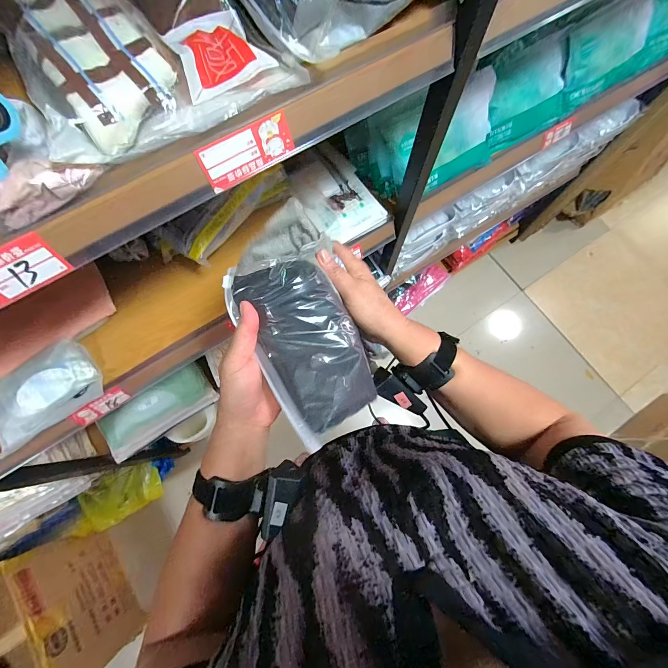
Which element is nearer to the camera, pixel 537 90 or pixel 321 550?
pixel 321 550

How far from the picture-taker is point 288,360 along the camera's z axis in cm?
28.8

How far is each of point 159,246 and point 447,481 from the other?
572 millimetres

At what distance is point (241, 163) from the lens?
298mm

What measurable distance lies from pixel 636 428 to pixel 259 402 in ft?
5.357

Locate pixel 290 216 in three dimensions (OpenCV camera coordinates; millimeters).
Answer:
(-43, -115, 312)

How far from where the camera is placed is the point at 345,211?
612 mm

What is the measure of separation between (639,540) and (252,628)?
0.721ft

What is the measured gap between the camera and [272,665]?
0.530 feet

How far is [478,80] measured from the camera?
0.566 m

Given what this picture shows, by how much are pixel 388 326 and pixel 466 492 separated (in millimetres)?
170

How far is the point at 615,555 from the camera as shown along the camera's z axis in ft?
0.538

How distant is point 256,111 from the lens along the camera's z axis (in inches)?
11.09

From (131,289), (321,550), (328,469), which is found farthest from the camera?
(131,289)

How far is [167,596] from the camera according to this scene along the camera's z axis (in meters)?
0.276

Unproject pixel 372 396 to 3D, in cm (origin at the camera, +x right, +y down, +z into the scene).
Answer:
(4.0, 6.4, 32.5)

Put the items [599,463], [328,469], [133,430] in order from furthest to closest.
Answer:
[133,430] > [328,469] > [599,463]

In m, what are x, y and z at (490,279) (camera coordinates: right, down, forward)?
(0.841, -0.293, 1.709)

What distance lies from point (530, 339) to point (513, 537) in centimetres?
159.5

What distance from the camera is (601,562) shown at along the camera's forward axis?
163 mm

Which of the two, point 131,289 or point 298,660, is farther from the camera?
point 131,289

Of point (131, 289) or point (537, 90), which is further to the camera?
point (537, 90)

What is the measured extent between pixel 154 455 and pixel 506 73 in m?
1.440
